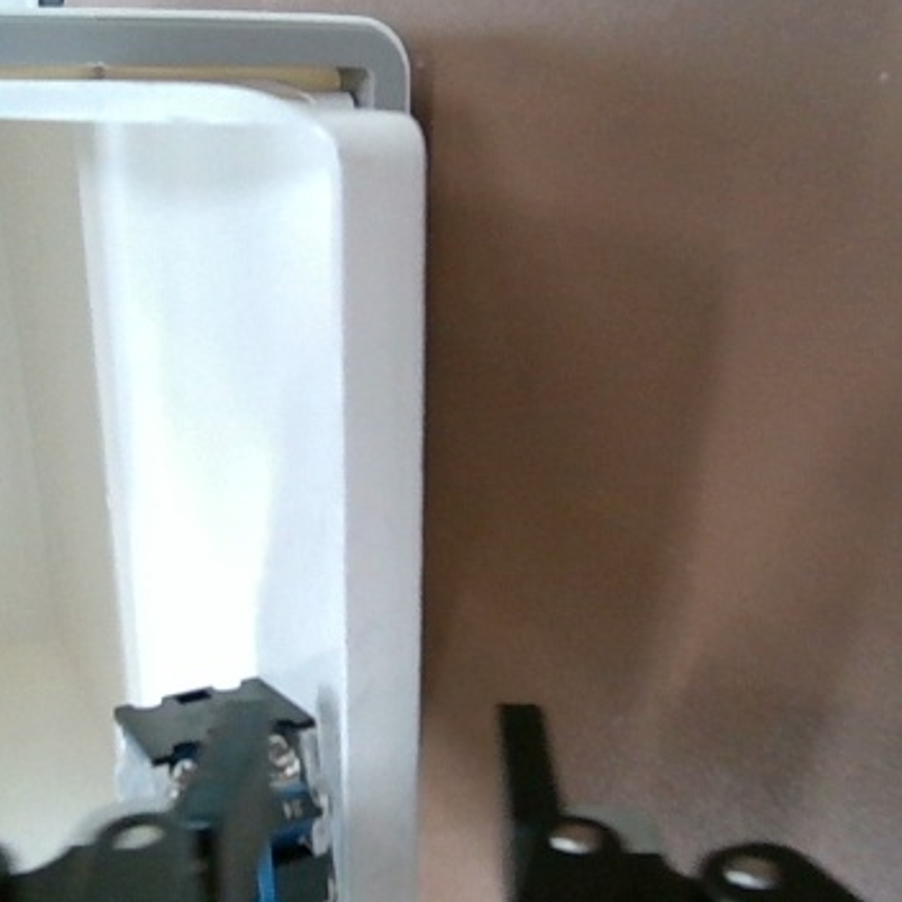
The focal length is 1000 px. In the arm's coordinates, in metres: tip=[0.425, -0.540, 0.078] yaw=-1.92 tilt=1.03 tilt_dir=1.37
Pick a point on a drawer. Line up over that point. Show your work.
Drawer: pixel (231, 436)
Going straight down, the gripper lands at: (378, 793)
Gap right in the image ≈ -0.105 m
Gap up in the image ≈ 0.037 m
Image right, in the arm's axes = (cos(yaw), sin(yaw)) = (cos(-1.92), sin(-1.92)) = (-0.342, -0.940)
Image up, in the arm's axes = (-sin(yaw), cos(yaw)) = (0.940, -0.342)
Move = gap right × image right + gap up × image up = -0.105 × (-0.342, -0.940) + 0.037 × (0.940, -0.342) = (0.071, 0.086) m
Goal = tip + move = (0.425, -0.540) + (0.071, 0.086) = (0.496, -0.454) m
Distance to move = √(0.071² + 0.086²) = 0.112 m
Lined up already (within 0.02 m)? 0.112 ≥ 0.02, so no
